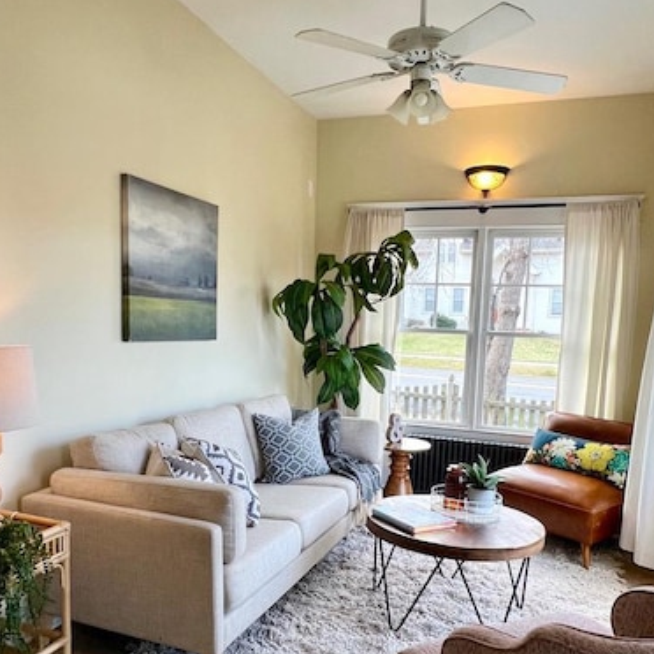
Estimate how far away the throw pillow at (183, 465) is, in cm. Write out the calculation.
Endpoints: (145, 466), (215, 478)
Real span: about 31.1 cm
Span in pixels = sqrt((215 - 145)^2 + (478 - 466)^2) = 71 px
Focal length: about 610 px
Depth = focal length * real span / span in pixels = 610 * 31.1 / 71 = 267.2 cm
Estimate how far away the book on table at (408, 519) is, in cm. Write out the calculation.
Endpoints: (382, 499), (449, 530)
Real span: about 33.1 cm
Span in pixels = sqrt((449 - 382)^2 + (530 - 499)^2) = 74 px
Depth = focal length * real span / span in pixels = 610 * 33.1 / 74 = 272.9 cm
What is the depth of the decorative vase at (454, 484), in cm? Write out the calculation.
Endpoints: (458, 463), (452, 510)
Real span: about 23.3 cm
Span in pixels = sqrt((458 - 452)^2 + (510 - 463)^2) = 47 px
Depth = focal length * real span / span in pixels = 610 * 23.3 / 47 = 302.4 cm
